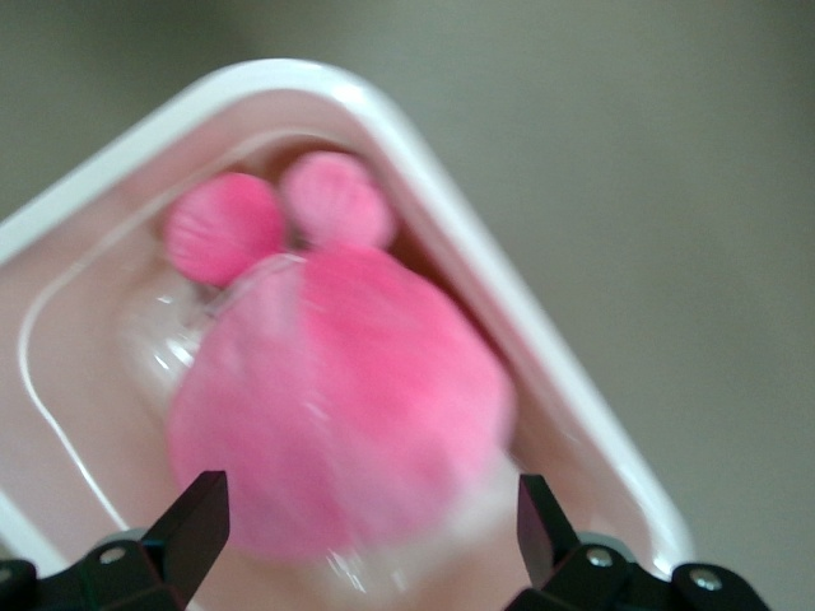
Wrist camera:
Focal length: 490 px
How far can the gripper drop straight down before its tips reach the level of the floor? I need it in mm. about 190 millimeters
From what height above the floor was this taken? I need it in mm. about 348 millimeters
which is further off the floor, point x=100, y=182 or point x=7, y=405 point x=100, y=182
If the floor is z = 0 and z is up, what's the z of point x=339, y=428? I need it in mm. about 158 millimeters
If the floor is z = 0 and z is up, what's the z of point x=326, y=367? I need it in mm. about 155 millimeters
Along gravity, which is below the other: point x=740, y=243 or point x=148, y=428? point x=740, y=243
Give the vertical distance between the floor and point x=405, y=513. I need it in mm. about 160 millimeters
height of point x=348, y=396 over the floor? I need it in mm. about 157 millimeters
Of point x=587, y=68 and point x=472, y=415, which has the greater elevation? point x=472, y=415
